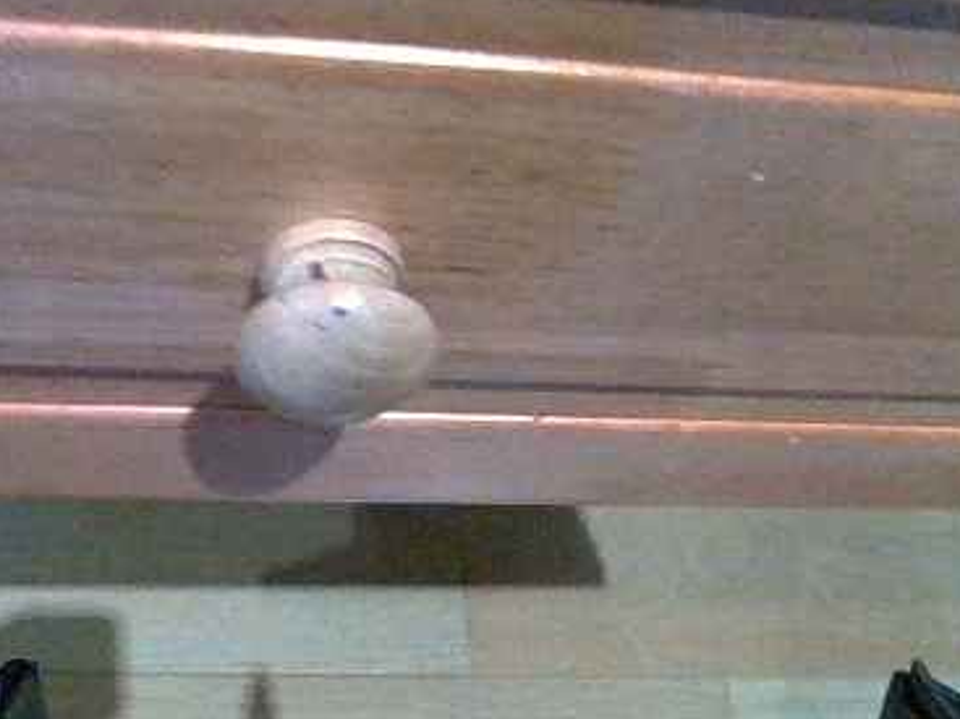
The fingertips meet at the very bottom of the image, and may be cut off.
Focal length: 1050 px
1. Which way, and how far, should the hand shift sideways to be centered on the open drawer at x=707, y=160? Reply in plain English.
1.3in to the right, approximately.
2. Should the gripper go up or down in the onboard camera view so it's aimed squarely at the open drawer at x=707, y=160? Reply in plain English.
Up in the wrist-cam view.
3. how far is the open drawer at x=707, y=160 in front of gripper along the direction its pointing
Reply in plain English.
The open drawer at x=707, y=160: 2.1in.
